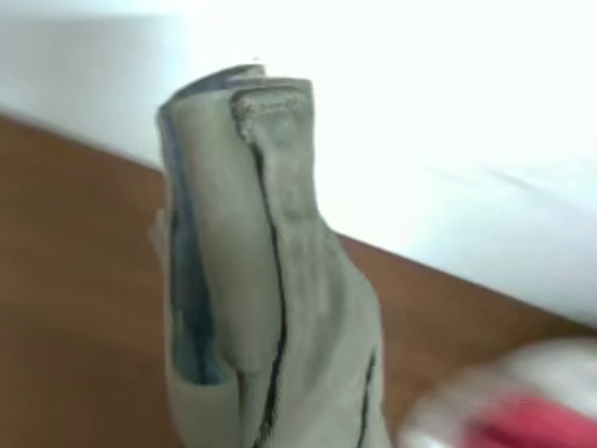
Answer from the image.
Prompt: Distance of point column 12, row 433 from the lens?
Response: ~37.7 cm

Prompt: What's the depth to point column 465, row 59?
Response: ~36.8 cm

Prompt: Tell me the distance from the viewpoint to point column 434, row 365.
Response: ~51.9 cm

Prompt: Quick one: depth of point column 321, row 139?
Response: ~44.0 cm

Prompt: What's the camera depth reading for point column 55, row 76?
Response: ~42.8 cm

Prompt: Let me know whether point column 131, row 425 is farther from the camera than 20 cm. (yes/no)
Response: yes

